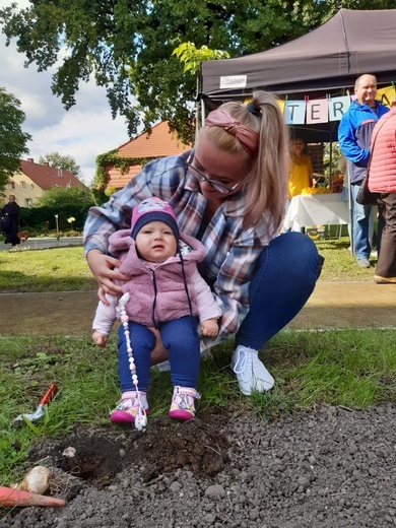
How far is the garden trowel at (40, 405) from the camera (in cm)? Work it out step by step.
Edge pixels: (14, 422), (55, 383)
Actual size ~ 18.8 cm
Apparent size = sqrt((55 - 14)**2 + (422 - 383)**2) = 57 px
Focal length ~ 470 px
Distance = focal length * actual size / apparent size = 470 * 18.8 / 57 = 155.0 cm
